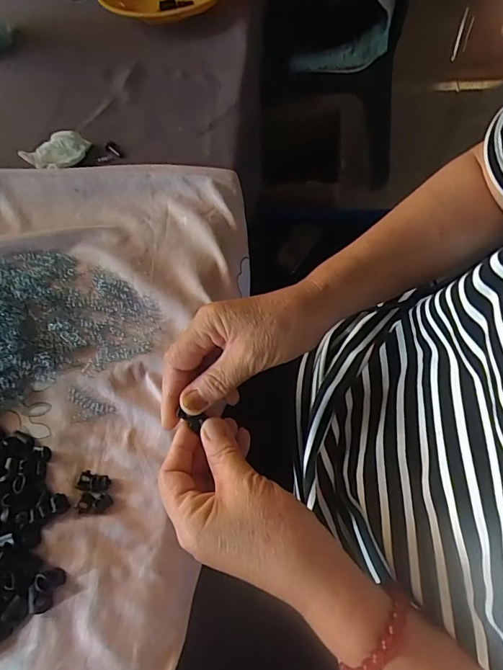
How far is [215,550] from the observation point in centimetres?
24.7

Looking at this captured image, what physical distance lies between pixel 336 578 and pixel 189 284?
301 mm

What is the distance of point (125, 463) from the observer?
1.179 ft

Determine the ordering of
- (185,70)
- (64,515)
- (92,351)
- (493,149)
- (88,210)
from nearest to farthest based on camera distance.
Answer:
(493,149) → (64,515) → (92,351) → (88,210) → (185,70)

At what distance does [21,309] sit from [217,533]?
0.310 metres

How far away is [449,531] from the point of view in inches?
10.36

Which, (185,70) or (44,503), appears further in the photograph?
(185,70)

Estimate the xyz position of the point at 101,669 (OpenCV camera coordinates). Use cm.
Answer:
(-10.2, 22.9, 29.0)

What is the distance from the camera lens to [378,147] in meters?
1.029

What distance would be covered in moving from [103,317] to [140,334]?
4.6 cm

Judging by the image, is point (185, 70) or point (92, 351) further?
point (185, 70)

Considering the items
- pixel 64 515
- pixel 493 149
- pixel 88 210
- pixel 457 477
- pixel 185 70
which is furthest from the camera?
pixel 185 70

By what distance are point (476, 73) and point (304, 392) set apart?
6.941ft

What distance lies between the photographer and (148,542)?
33.1 cm

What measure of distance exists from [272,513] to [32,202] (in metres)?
0.457

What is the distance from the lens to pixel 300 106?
2.976ft

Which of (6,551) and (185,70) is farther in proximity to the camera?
(185,70)

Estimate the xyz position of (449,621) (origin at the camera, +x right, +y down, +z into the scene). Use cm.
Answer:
(11.3, 16.3, 24.2)

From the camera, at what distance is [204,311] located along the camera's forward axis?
12.03 inches

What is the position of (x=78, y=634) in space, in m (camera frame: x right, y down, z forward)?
(-0.122, 0.211, 0.299)

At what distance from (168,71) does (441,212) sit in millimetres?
499

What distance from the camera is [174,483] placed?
0.276 m

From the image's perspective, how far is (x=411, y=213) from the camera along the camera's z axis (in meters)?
0.346
